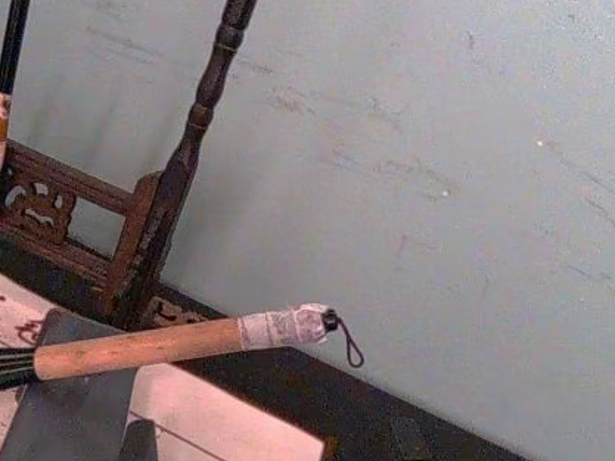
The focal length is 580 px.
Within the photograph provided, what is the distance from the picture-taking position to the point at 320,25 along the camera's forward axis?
0.377 m

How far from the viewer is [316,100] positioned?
0.393 m

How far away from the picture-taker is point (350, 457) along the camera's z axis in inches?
14.08

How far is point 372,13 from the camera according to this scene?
1.213 feet

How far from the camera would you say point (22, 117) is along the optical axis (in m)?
0.437

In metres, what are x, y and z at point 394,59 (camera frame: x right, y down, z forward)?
(0.054, -0.107, 0.376)

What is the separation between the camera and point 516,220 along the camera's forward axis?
39.6 cm

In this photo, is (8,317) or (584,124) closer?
(8,317)

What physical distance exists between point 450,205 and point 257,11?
0.180 metres

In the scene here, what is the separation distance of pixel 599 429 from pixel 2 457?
406 mm

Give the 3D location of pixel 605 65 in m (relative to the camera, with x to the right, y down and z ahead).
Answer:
(0.172, -0.096, 0.359)

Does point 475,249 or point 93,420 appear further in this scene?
point 475,249

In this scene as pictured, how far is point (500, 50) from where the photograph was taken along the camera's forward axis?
365 millimetres

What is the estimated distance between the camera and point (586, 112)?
0.369 meters

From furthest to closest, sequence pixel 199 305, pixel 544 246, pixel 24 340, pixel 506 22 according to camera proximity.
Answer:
pixel 199 305 > pixel 544 246 > pixel 506 22 > pixel 24 340

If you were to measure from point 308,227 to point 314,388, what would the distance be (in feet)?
0.375

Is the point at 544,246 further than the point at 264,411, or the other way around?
the point at 544,246

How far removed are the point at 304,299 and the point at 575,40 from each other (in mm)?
241

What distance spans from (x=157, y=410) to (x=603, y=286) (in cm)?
29.8

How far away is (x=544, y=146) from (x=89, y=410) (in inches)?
12.11

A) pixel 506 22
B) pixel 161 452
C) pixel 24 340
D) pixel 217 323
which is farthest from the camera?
pixel 506 22

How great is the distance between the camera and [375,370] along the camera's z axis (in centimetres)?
44.9

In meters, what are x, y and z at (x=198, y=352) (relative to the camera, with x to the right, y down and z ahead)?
(-0.041, 0.045, 0.211)
